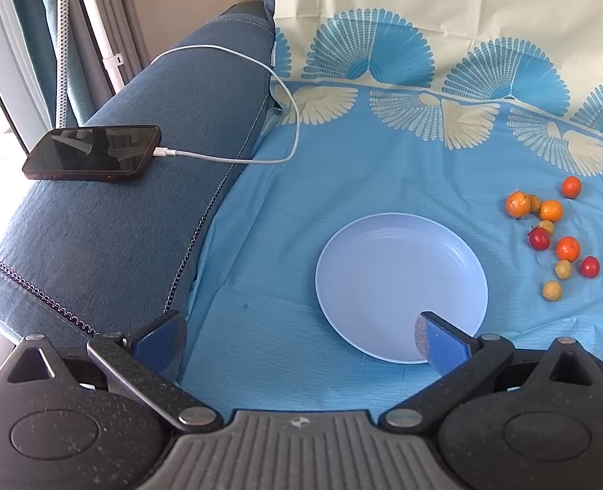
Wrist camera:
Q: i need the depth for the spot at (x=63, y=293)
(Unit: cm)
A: Depth: 23 centimeters.
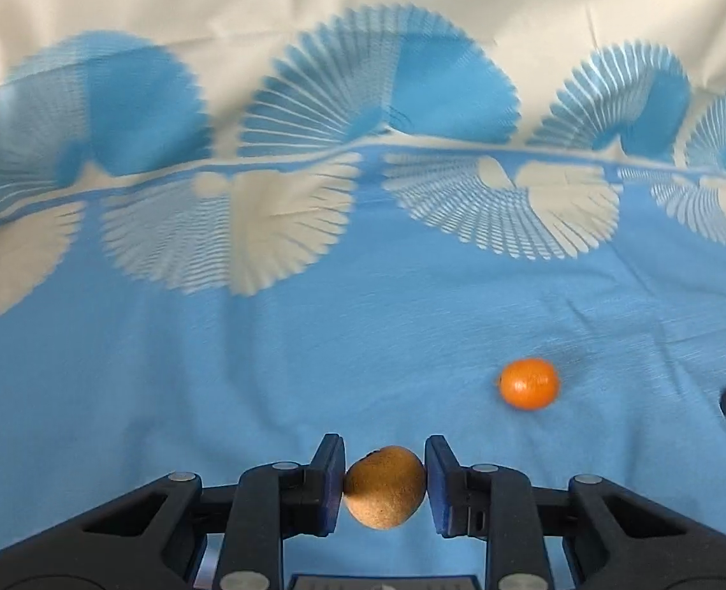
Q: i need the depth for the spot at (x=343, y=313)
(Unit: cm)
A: Depth: 34 centimeters.
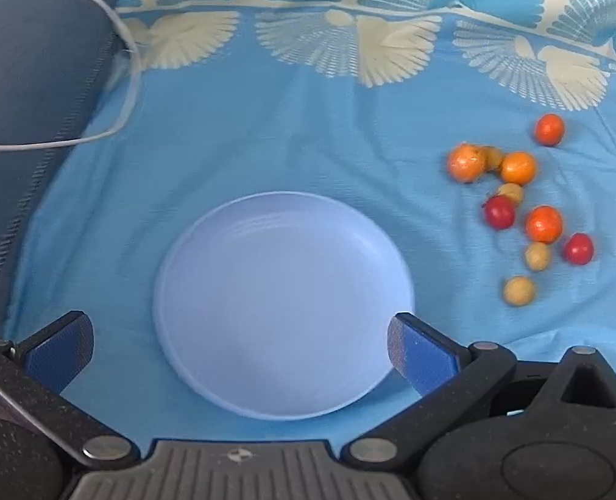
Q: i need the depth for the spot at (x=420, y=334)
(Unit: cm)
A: Depth: 12 centimeters.
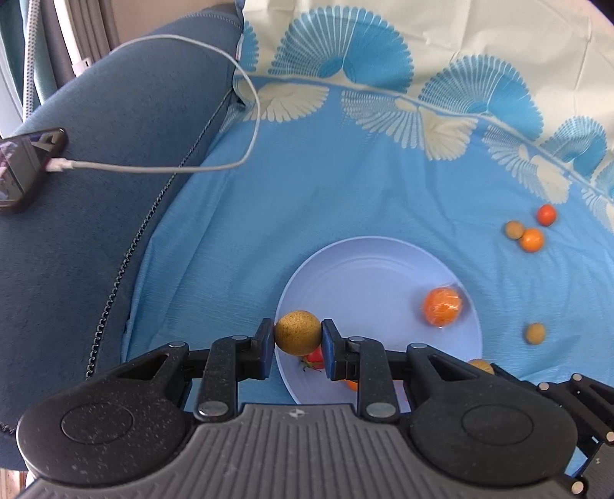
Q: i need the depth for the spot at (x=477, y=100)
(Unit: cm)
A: Depth: 40 centimeters.
